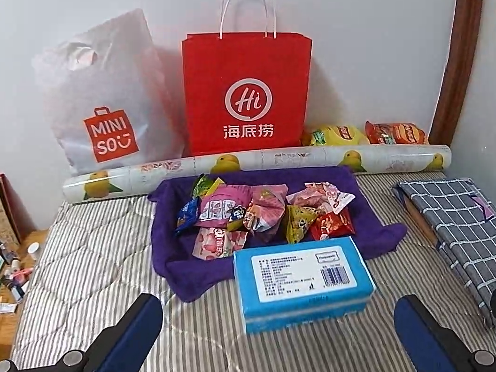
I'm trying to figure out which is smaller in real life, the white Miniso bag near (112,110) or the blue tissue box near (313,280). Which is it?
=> the blue tissue box
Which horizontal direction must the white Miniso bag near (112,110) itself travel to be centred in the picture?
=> right
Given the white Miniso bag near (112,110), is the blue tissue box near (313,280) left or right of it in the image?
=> right
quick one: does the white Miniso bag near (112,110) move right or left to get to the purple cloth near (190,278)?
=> right
